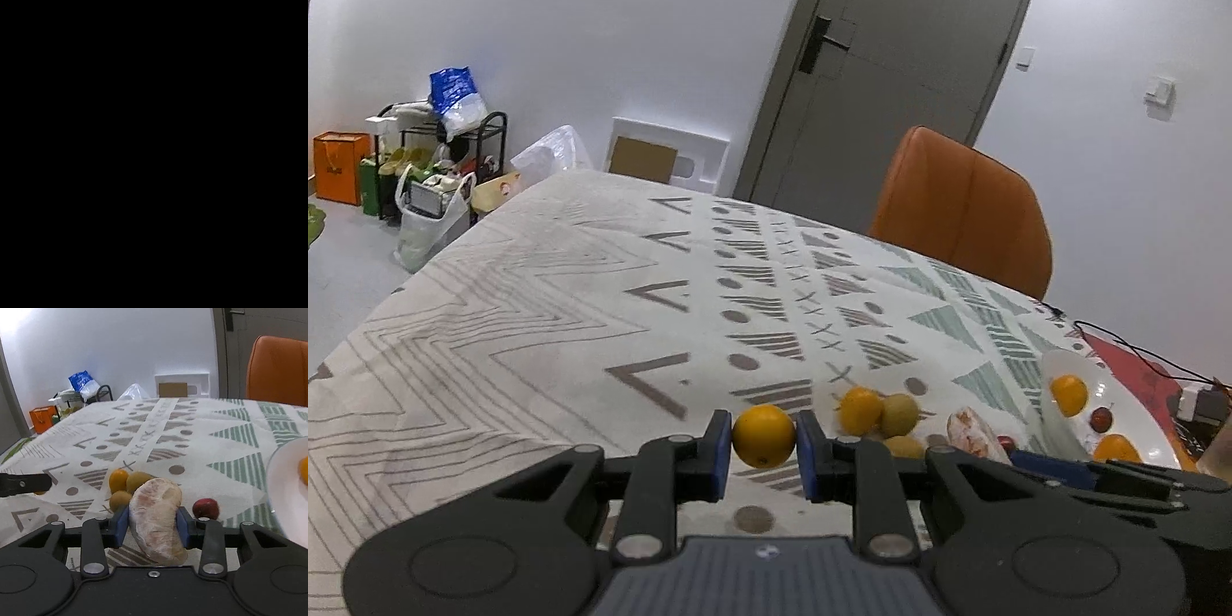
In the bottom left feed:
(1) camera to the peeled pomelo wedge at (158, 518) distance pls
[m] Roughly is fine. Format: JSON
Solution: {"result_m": 0.11}
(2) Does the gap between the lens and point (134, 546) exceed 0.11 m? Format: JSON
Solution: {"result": true}
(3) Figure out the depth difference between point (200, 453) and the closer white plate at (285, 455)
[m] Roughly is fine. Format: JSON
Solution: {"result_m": 0.08}
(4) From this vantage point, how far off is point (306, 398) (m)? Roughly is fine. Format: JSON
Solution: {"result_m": 0.54}
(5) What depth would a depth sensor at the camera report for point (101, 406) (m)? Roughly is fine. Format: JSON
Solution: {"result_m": 0.52}
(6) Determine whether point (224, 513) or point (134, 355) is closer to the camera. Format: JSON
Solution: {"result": "point (224, 513)"}
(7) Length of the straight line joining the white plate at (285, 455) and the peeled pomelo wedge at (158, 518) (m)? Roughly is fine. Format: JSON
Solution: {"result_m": 0.16}
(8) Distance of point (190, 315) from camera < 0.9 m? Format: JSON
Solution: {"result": false}
